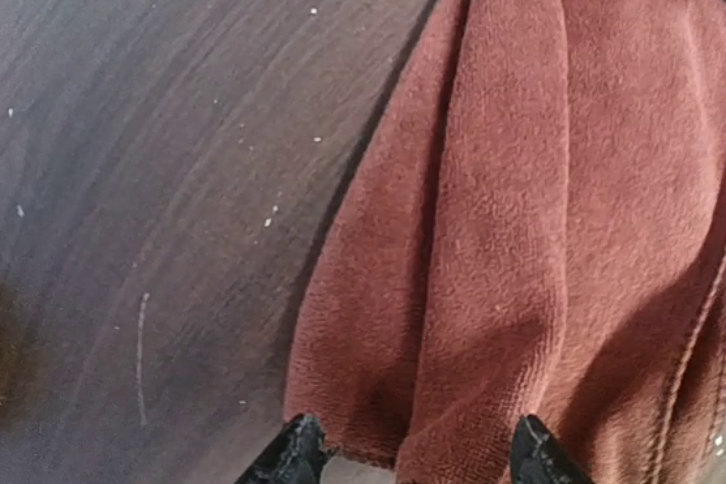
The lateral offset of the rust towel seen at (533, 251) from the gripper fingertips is 3.5 cm right.
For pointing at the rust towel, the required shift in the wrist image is up.
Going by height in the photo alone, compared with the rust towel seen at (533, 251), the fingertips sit lower.
